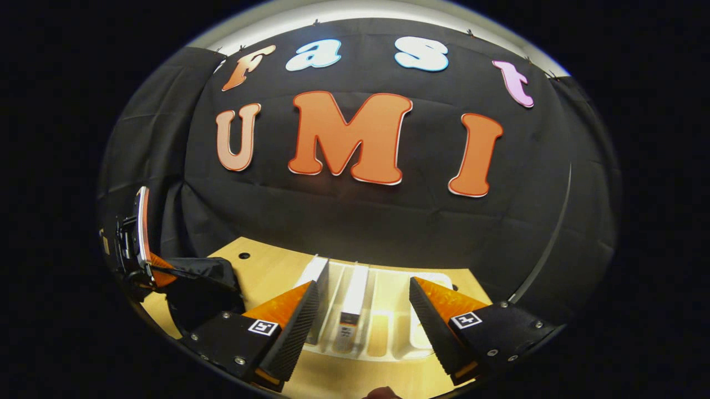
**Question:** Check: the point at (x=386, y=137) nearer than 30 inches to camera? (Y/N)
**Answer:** Y

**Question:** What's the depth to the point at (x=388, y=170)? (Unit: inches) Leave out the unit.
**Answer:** 19.8

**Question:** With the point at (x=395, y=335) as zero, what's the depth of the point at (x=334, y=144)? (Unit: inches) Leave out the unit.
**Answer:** 7.1

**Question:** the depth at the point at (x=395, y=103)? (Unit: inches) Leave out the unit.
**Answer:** 16.6

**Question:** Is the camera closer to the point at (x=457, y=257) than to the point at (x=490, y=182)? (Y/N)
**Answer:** N

